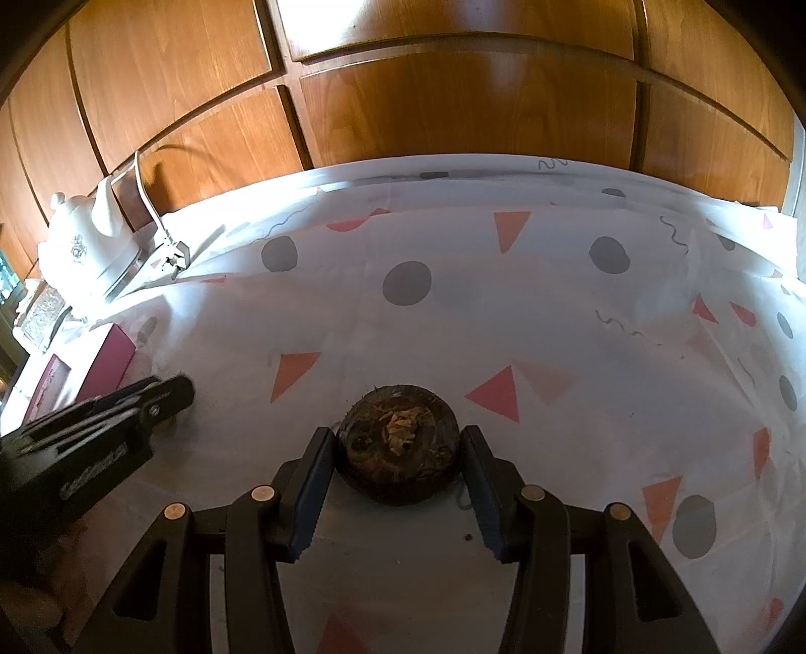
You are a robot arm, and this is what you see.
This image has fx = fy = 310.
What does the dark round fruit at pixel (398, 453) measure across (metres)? Around 0.044 metres across.
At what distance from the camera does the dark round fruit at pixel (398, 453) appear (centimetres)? 10.1 centimetres from the camera.
